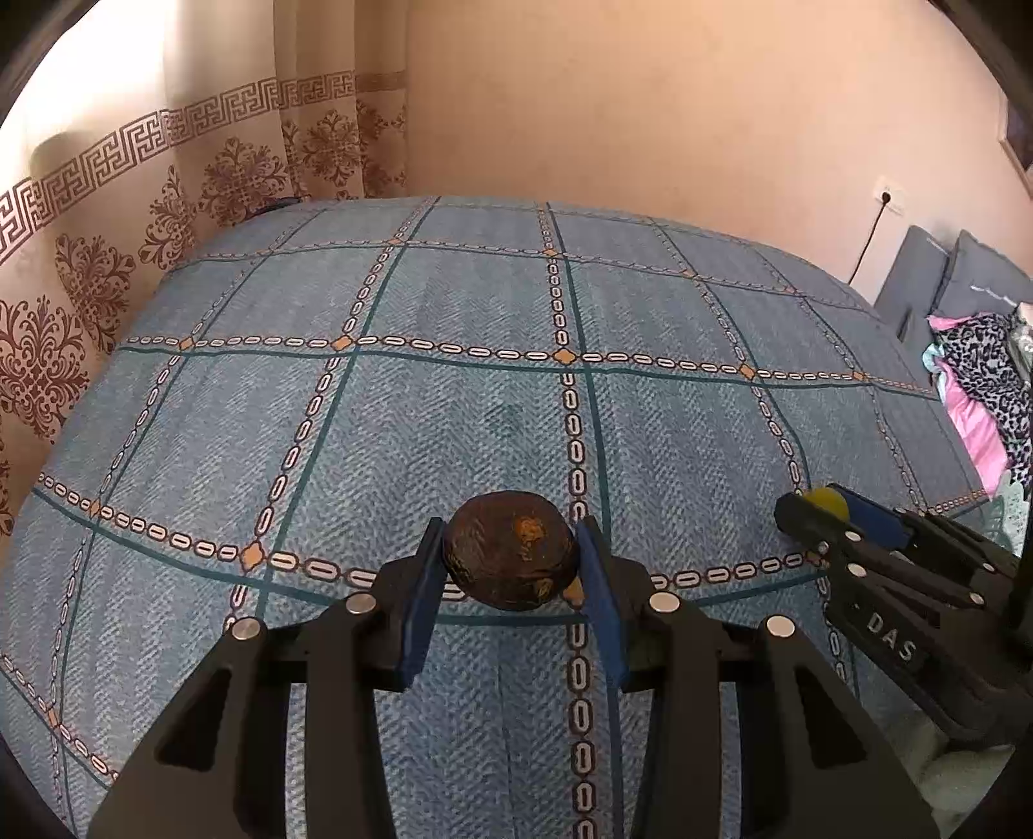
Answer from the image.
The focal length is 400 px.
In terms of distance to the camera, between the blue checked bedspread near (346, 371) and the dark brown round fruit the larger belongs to the blue checked bedspread.
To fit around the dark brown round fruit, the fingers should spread 4 cm.
